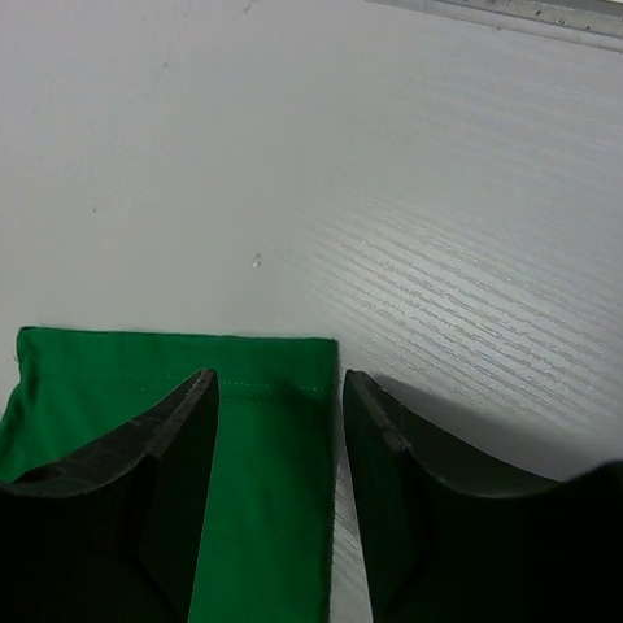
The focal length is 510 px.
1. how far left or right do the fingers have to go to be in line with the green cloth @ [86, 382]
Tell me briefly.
The off-center distance of the green cloth @ [86, 382] from the gripper centerline is 8.3 centimeters left.
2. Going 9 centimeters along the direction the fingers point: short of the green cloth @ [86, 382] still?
No
